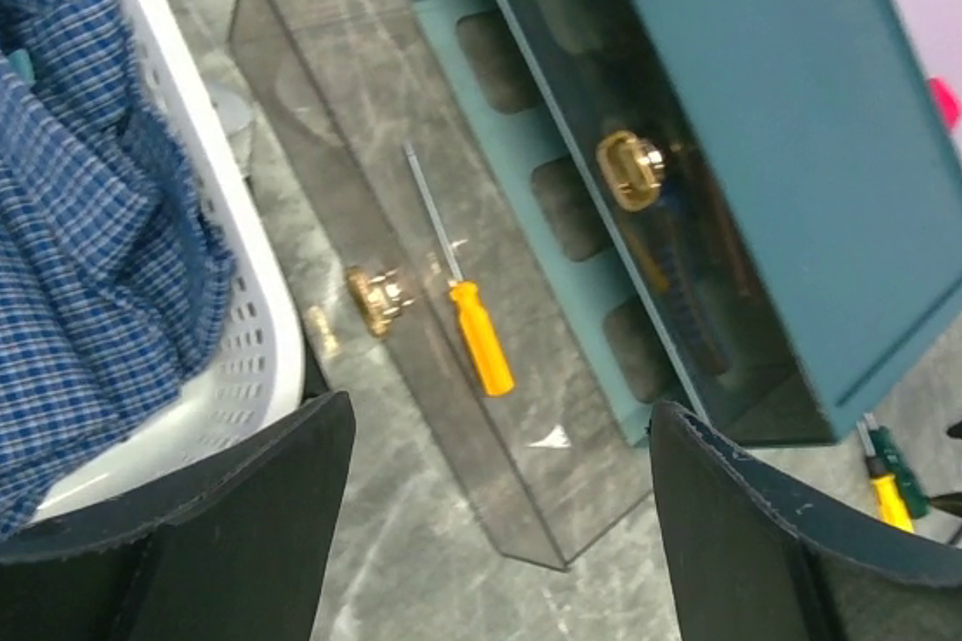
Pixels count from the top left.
In the frame, are the gripper jaws left or right of the blue checked cloth at pixel (103, 271)?
Options: right | left
right
gripper close to the brass knob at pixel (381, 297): should it move right or left to back off?
Options: left | right
right
